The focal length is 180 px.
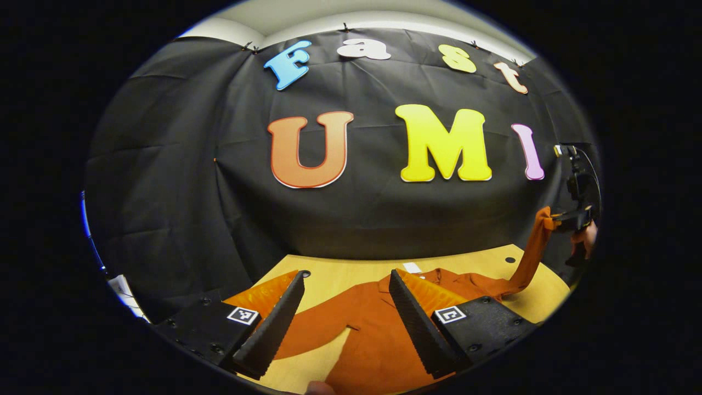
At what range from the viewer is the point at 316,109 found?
22.34 inches

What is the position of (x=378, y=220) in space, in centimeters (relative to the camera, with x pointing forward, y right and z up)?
(58.3, 9.8, -7.7)

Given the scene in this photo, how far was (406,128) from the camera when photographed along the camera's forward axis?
1.710ft

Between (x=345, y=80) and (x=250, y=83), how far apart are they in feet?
1.583

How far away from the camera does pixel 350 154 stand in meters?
0.569

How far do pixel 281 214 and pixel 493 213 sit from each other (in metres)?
0.829

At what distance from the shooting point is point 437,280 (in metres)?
0.470

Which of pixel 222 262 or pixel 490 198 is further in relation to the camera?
pixel 222 262

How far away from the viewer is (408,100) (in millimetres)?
505

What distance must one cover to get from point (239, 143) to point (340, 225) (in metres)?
0.579

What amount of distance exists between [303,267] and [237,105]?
877 millimetres

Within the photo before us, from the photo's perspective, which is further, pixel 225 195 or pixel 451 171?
pixel 225 195

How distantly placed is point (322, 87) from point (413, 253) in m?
0.820

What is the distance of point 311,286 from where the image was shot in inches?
20.20

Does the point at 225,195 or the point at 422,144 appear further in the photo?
the point at 225,195

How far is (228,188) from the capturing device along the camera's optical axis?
0.641 m

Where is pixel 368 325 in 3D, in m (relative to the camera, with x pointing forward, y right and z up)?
(0.315, 0.044, -0.338)

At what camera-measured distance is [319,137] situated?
1.891 ft

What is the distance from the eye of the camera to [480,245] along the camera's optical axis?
562 millimetres

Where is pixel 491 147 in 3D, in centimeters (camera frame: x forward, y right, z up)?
(47.1, 53.1, 22.5)

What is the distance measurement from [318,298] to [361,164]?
1.649ft
